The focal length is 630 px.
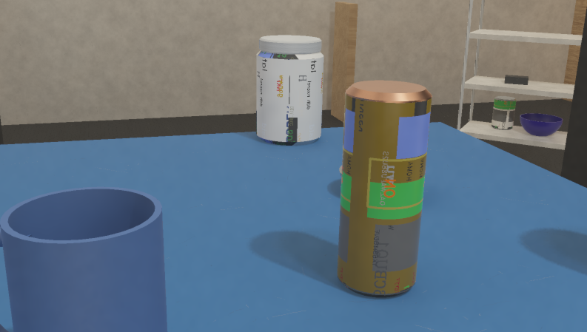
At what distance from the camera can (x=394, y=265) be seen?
397 mm

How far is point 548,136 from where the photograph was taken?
7.087 ft

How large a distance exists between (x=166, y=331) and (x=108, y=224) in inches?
2.34

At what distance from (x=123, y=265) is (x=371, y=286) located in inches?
7.59

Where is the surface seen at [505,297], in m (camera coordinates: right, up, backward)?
(0.138, -0.086, -0.411)

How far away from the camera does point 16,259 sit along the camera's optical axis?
24.9cm

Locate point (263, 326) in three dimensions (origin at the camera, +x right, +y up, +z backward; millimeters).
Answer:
(-17, -95, -372)

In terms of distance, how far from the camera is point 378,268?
397mm

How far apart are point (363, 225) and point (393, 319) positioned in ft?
0.194

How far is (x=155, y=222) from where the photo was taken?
266 mm

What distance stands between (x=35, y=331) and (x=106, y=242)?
50 millimetres

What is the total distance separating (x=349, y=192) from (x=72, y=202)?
0.555ft

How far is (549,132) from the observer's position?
2.130 meters

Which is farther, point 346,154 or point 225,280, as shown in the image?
point 225,280

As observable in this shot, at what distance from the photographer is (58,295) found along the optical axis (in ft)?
0.812

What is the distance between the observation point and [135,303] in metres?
0.262

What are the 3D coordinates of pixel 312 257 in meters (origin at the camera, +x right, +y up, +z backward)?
(0.014, -0.067, -0.462)

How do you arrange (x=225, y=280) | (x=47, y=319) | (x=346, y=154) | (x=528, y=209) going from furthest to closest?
(x=528, y=209) → (x=225, y=280) → (x=346, y=154) → (x=47, y=319)

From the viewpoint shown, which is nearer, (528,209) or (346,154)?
(346,154)

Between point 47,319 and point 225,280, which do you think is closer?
point 47,319

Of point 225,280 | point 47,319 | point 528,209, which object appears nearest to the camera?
point 47,319

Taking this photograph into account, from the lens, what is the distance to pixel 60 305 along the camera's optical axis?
0.249 m

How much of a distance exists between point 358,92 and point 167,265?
185 mm
